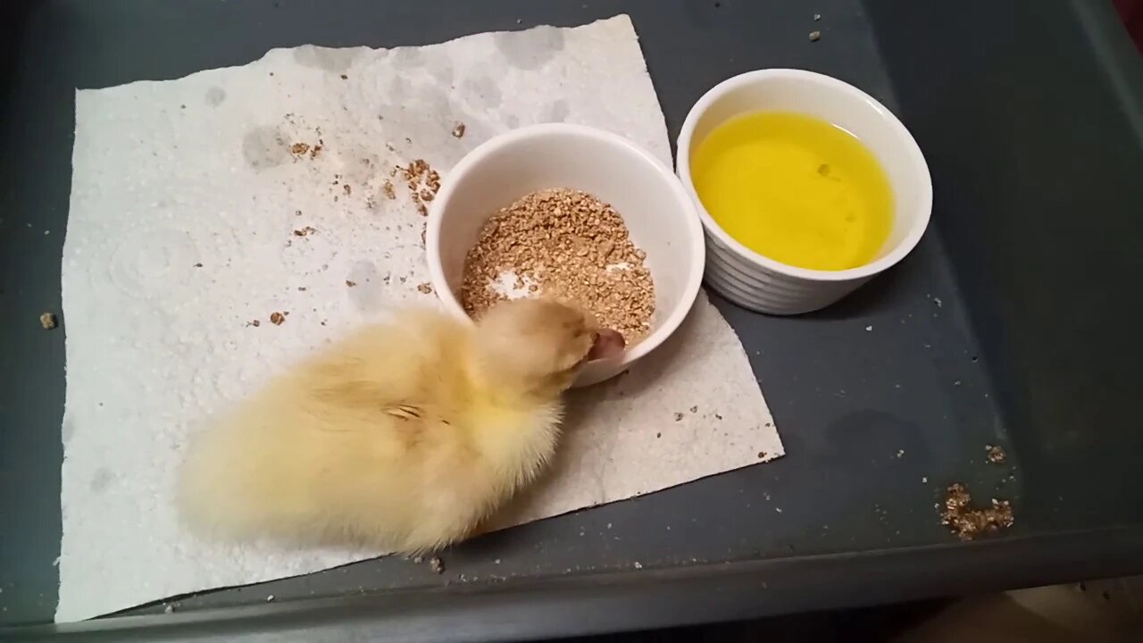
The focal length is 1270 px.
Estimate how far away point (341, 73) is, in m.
0.467
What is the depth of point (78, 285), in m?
0.429
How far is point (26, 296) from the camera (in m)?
0.435
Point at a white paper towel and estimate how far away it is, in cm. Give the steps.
Pixel: (325, 268)
Opposite edges: (68, 342), (668, 159)
Span in pixels = √((668 - 68)² + (342 - 159)²) = 627 px
Real span ≈ 21.6 cm
Depth = focal length · real span / span in pixels = 1270 · 21.6 / 627 = 43.8 cm
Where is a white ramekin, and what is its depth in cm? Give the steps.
Pixel: (595, 176)
Opposite edges: (446, 179), (704, 252)
Span in pixels = √((704 - 446)² + (252 - 179)²) = 268 px
Real span ≈ 8.9 cm
Depth = focal length · real span / span in pixels = 1270 · 8.9 / 268 = 42.2 cm
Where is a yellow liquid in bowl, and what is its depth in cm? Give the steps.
Pixel: (796, 190)
Opposite edges: (695, 149), (889, 229)
Span in pixels = √((889 - 695)² + (229 - 149)²) = 210 px
Real span ≈ 7.5 cm
Depth = focal length · real span / span in pixels = 1270 · 7.5 / 210 = 45.4 cm
